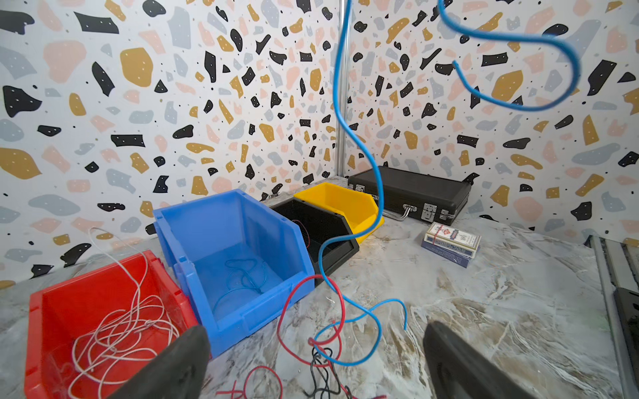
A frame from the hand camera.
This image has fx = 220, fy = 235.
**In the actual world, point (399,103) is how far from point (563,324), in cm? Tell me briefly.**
A string stretched from point (399,103) to point (563,324) would measure 63.0cm.

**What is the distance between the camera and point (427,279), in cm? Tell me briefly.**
Point (427,279) appears at a camera distance of 39.2cm.

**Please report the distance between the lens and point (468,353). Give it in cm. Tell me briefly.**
From the viewpoint of this photo, point (468,353) is 7.2cm away.

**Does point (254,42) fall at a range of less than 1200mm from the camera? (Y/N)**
Y

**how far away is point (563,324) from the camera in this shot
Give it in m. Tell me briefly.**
The distance from the camera to point (563,324) is 0.315m.

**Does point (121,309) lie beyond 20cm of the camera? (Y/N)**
Y

